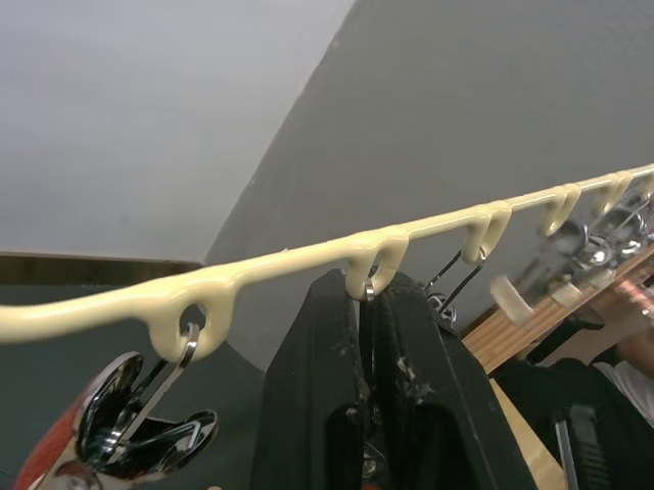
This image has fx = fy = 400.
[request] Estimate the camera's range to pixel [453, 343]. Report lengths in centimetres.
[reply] 7.1
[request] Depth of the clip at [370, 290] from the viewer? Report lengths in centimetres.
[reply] 8.1
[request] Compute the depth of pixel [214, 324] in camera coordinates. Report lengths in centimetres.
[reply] 7.3
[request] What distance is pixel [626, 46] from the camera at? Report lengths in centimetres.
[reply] 46.8
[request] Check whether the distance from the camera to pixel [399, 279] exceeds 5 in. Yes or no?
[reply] no
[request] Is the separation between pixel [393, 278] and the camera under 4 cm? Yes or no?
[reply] no
